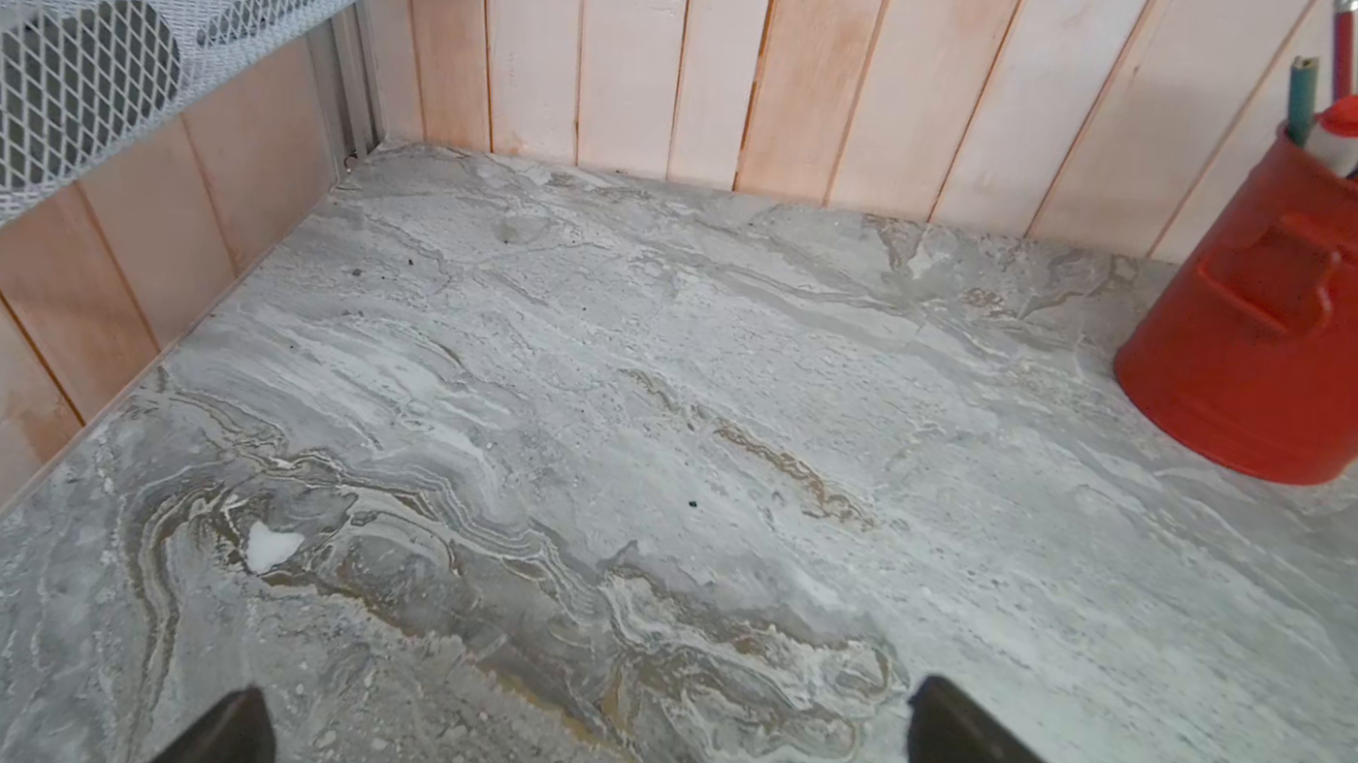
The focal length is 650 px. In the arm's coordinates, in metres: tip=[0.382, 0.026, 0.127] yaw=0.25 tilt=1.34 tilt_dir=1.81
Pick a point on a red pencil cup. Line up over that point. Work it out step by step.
Red pencil cup: pixel (1337, 300)
Going straight down, the gripper lands: below the picture
Gap right in the picture ≈ 0.273 m
Gap up in the picture ≈ 0.148 m
Picture right, in the arm's axes = (cos(yaw), sin(yaw)) = (cos(0.25), sin(0.25)) = (0.969, 0.247)
Picture up, in the arm's axes = (-sin(yaw), cos(yaw)) = (-0.247, 0.969)
Move = gap right × picture right + gap up × picture up = 0.273 × (0.969, 0.247) + 0.148 × (-0.247, 0.969) = (0.228, 0.211) m
New position = tip + move = (0.382, 0.026) + (0.228, 0.211) = (0.610, 0.237) m
Length of the move = √(0.228² + 0.211²) = 0.311 m
Lined up already (within 0.02 m)? 0.311 ≥ 0.02, so no
